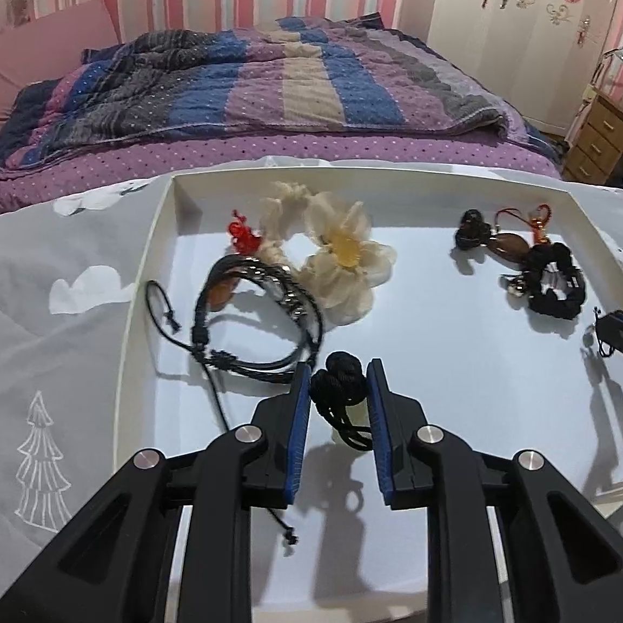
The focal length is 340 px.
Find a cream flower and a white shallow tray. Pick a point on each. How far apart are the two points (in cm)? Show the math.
Cream flower: pixel (351, 264), depth: about 18.2 cm
White shallow tray: pixel (504, 376), depth: about 17.0 cm
Gap in the image plane: about 10.8 cm
Depth gap = 18.2 - 17.0 = 1.2 cm
Total distance = sqrt(gap in the image plane^2 + depth gap^2) = sqrt(10.8^2 + 1.2^2) = 10.9 cm
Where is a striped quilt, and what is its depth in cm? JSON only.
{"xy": [305, 75], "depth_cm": 96.4}
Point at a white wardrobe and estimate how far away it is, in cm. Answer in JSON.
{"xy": [510, 46], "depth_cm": 163.4}
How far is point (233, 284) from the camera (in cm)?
18.1
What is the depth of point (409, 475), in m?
0.07
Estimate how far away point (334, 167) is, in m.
0.21
